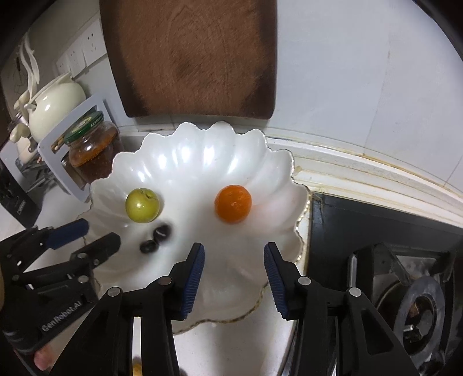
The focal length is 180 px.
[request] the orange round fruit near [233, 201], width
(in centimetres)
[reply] About 4.4 cm.
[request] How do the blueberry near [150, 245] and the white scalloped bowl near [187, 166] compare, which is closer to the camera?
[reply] The blueberry.
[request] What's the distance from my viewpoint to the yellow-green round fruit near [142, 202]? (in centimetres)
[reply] About 19.8 cm.
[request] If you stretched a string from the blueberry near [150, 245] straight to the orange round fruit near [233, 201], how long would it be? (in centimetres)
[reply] About 11.7 cm.
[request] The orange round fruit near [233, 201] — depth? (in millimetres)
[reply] About 201 mm.
